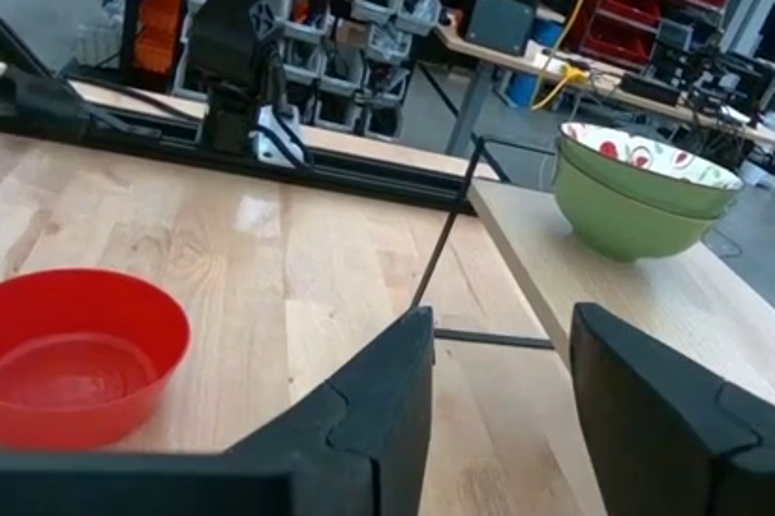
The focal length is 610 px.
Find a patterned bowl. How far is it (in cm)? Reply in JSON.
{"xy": [646, 177], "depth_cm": 32.9}
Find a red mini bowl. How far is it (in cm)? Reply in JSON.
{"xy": [66, 342], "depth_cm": 37.9}
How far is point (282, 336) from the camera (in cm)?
45.2
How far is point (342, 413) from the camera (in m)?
0.065
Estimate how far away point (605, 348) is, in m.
0.086
